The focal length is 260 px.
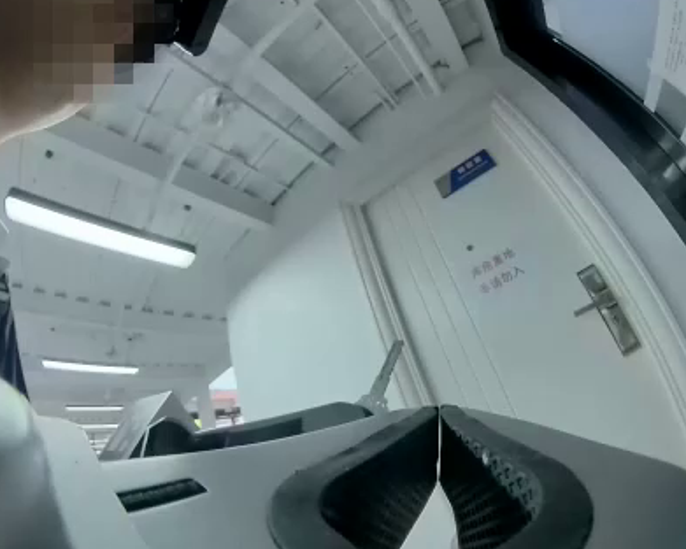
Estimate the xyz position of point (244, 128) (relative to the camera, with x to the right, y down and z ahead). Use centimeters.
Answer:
(-59.3, -80.9, 145.4)

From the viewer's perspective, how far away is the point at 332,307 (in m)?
1.304

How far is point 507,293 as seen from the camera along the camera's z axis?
803mm

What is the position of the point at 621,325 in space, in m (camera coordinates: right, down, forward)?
(0.836, 0.163, 0.510)

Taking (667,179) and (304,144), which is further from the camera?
(304,144)

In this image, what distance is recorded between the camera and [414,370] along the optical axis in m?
0.958

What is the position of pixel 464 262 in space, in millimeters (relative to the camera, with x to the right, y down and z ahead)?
(461, -50, 946)

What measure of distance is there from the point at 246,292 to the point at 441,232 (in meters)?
1.399

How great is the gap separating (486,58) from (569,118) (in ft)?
2.186

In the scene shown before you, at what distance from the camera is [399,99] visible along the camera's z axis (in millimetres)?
1398

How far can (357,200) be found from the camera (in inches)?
54.31

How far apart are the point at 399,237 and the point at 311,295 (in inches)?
21.90

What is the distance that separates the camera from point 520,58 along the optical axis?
2.909 ft

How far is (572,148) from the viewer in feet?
2.296

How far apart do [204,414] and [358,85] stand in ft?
11.518

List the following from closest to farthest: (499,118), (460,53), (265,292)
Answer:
(499,118)
(460,53)
(265,292)

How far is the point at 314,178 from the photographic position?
5.548ft

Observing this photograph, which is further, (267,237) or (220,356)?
(220,356)

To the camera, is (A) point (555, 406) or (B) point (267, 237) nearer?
(A) point (555, 406)

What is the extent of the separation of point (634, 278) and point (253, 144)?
1935 millimetres

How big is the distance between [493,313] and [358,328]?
1.914ft

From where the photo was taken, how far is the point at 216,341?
3.183 meters

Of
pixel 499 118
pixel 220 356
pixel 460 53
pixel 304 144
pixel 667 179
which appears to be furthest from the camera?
pixel 220 356
